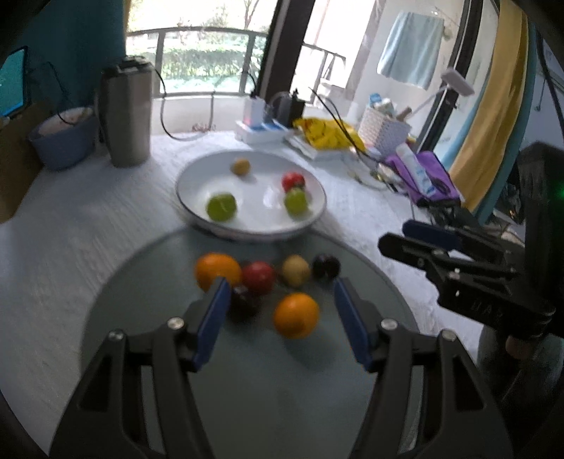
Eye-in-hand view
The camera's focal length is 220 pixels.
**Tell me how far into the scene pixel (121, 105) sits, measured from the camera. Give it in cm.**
Looks like 19.7 centimeters.

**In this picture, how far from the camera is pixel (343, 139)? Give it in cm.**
Approximately 38.8 centimeters.

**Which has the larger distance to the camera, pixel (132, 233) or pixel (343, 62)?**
Pixel (343, 62).

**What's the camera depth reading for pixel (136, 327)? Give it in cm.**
Approximately 12.9 centimeters.

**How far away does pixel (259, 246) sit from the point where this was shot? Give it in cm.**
21.8 centimeters, roughly.

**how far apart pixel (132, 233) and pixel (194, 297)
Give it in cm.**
Around 10.3 centimeters, point to point.

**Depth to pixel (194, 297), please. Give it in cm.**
That's 16.4 centimeters.

